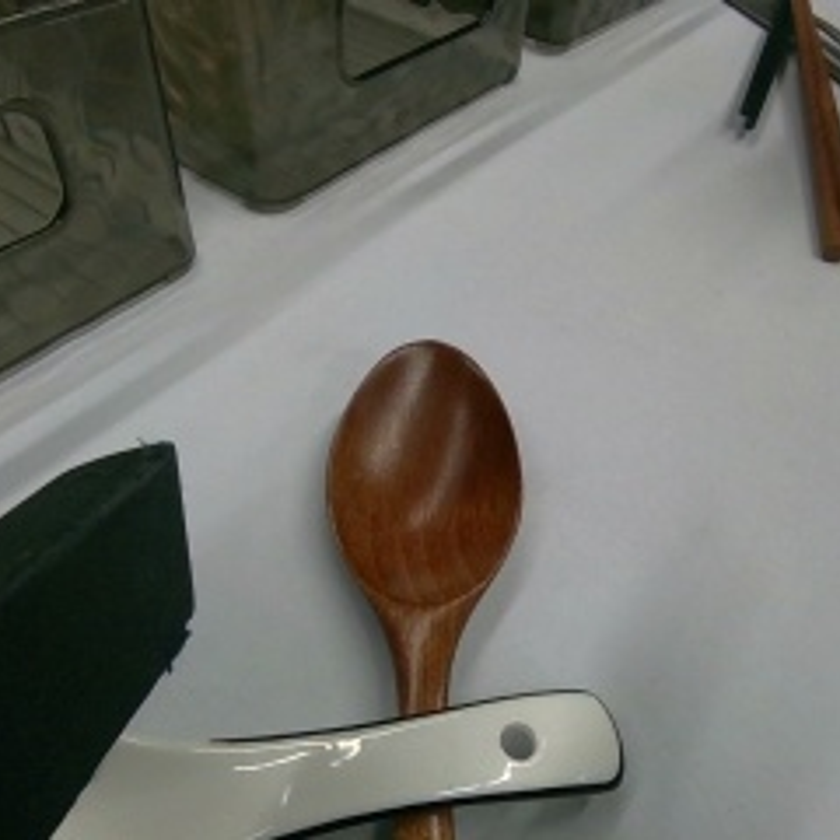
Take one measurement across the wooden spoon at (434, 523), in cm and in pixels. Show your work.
Actual size ≈ 3.9 cm
Edge pixels: (343, 554), (519, 495)
Apparent size = √((519 − 343)² + (554 − 495)²) = 186 px
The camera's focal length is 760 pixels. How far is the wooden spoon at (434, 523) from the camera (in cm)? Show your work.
Distance from the camera = focal length × actual size / apparent size = 760 × 3.9 / 186 = 15.9 cm
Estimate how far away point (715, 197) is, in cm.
27.9
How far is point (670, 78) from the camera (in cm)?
34.2
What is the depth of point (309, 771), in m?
0.119
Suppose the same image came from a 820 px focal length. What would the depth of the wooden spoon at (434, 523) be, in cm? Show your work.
Distance from the camera = focal length × actual size / apparent size = 820 × 3.9 / 186 = 17.2 cm
